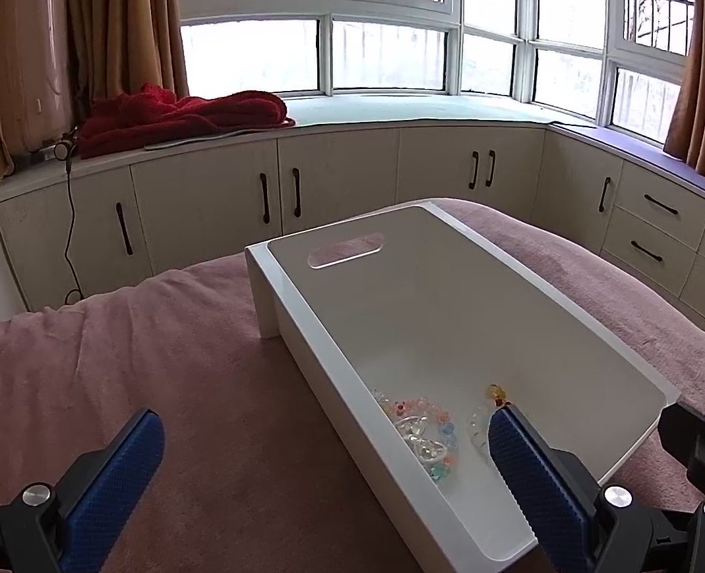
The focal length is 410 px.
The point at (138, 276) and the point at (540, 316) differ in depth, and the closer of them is the point at (540, 316).
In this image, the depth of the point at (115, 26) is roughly eight hundred twenty-one millimetres.
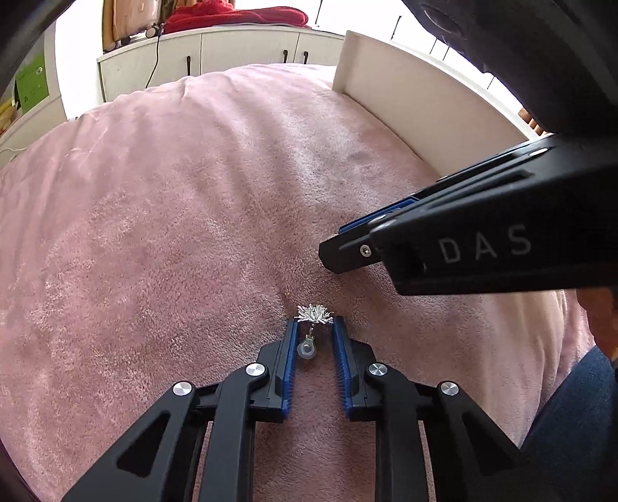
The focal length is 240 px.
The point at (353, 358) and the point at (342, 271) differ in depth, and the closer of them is the point at (353, 358).
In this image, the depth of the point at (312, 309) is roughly one hundred thirteen millimetres.
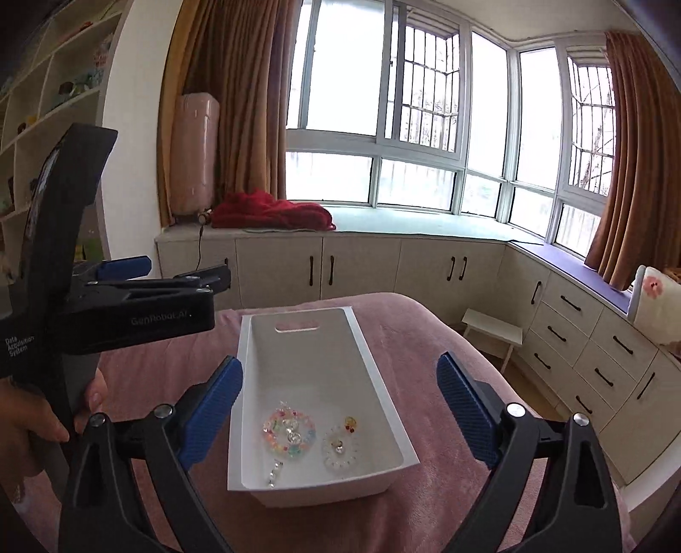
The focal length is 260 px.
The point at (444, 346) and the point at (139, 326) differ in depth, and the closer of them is the point at (139, 326).
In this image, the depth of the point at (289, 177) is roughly one thousand four hundred ninety-seven millimetres.
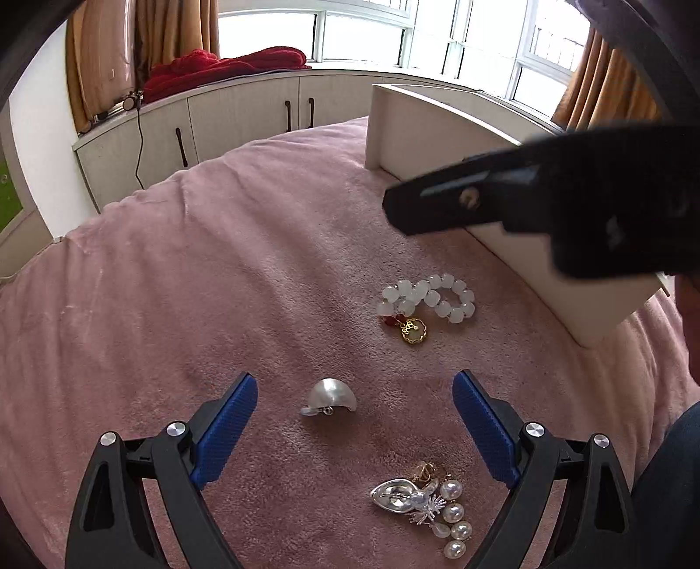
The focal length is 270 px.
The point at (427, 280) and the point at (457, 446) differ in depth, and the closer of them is the point at (457, 446).
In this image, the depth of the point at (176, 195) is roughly two hundred thirty-one millimetres.
